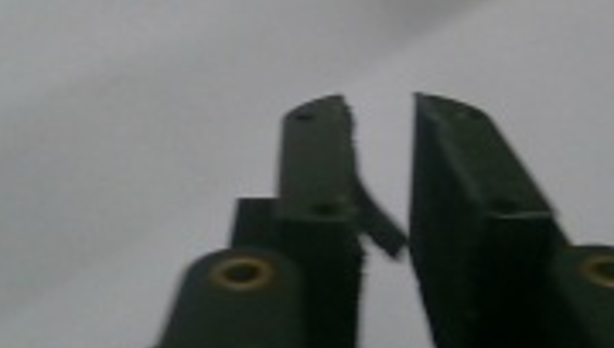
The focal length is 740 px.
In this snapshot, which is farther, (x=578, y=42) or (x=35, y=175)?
(x=578, y=42)

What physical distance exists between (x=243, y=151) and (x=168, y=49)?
0.092ft

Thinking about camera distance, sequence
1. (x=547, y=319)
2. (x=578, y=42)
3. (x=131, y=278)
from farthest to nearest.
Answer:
(x=578, y=42), (x=131, y=278), (x=547, y=319)

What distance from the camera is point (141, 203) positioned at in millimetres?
146

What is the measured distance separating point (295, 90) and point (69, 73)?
1.93 inches

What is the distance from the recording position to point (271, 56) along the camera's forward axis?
169mm

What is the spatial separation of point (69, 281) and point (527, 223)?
8.9 cm

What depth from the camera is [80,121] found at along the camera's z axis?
0.484 feet

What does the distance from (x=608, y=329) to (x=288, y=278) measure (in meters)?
0.03

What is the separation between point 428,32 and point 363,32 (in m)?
0.02

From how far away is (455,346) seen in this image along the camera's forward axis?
0.285 feet

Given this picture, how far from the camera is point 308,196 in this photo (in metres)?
0.08

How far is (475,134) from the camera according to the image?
97 millimetres

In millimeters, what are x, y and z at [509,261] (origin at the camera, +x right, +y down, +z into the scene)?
(22, 9, 80)

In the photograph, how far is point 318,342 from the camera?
82 millimetres

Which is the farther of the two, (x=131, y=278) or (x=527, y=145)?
(x=527, y=145)

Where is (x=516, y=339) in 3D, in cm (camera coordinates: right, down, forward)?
(2.3, 1.8, 8.3)

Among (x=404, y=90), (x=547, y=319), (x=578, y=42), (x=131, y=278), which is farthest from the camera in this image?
(x=578, y=42)

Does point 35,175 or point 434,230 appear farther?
point 35,175

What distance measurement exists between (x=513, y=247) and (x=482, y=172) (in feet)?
0.04

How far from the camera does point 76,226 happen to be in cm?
14.0

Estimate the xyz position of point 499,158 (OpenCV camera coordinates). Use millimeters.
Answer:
(24, -2, 91)

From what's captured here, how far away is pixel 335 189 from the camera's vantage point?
0.08 metres
